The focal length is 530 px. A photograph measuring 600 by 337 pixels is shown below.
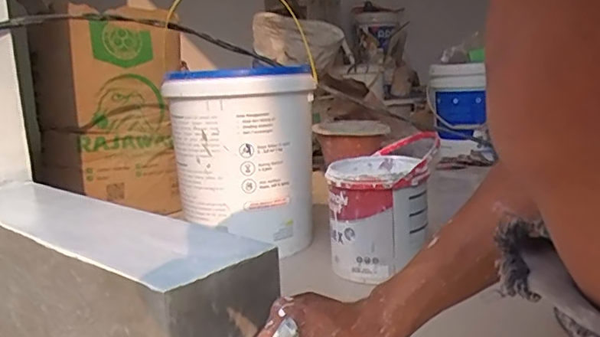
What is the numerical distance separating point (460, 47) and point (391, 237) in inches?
52.63

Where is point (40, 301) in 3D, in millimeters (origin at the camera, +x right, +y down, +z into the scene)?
(-284, 146, 583)

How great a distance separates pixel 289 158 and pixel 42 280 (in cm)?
55.2

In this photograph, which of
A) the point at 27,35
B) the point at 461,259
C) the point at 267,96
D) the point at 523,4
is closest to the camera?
the point at 523,4

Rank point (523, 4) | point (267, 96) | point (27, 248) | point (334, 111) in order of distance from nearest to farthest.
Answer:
point (523, 4), point (27, 248), point (267, 96), point (334, 111)

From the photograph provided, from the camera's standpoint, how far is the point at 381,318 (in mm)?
418

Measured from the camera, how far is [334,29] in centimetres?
249.7

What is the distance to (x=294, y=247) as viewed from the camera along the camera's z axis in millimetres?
1070

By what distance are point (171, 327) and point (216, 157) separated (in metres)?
0.607

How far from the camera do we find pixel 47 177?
4.052 feet

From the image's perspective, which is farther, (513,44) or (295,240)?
(295,240)

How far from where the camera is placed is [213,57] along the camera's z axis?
1664 millimetres

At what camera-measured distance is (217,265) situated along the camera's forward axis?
1.515ft

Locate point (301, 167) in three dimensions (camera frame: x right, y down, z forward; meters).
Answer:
(0.004, -0.002, 1.058)

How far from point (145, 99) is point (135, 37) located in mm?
162

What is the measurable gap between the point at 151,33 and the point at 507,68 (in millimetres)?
1371

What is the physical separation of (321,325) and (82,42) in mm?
1292

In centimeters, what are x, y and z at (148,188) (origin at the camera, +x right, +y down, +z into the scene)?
(-38.3, 4.9, 133.8)

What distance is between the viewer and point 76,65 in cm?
144.8

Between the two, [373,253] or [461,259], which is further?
[373,253]

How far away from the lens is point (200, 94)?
3.144ft

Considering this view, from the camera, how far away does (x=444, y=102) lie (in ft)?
6.634

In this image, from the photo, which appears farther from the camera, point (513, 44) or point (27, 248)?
point (27, 248)
